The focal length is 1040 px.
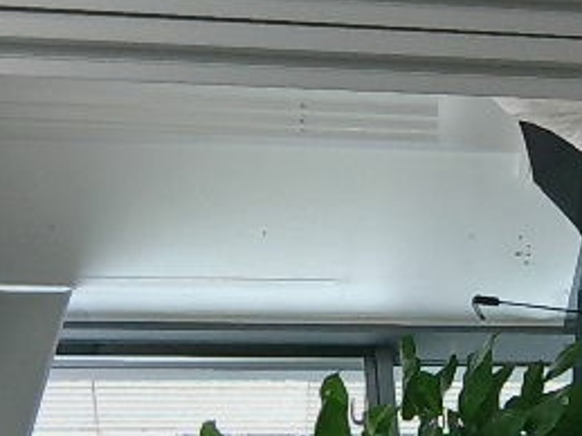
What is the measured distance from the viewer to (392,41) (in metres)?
0.44

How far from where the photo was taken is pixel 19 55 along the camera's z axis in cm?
44.7

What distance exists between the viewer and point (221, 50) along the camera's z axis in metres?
0.45

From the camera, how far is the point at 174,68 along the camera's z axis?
44.5 cm

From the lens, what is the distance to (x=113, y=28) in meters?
0.44

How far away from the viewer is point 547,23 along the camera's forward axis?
428 mm

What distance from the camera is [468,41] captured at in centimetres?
43.3

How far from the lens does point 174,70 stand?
0.45 metres
